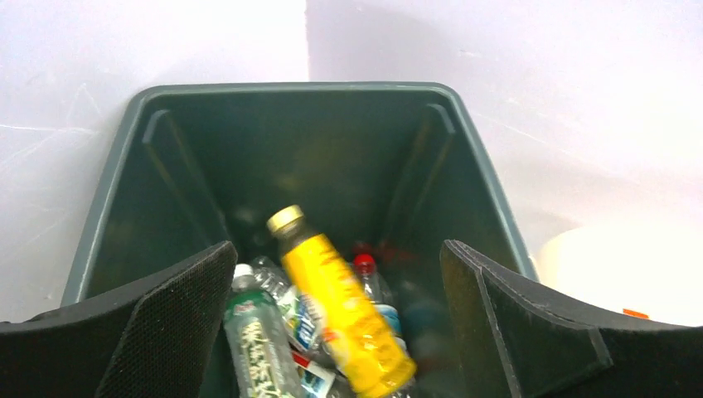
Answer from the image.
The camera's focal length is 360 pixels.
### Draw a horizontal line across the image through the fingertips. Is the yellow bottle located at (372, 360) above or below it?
below

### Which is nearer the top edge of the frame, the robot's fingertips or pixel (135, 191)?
pixel (135, 191)

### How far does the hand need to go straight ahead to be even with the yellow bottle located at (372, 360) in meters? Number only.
0.018

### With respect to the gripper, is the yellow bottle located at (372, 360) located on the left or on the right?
right

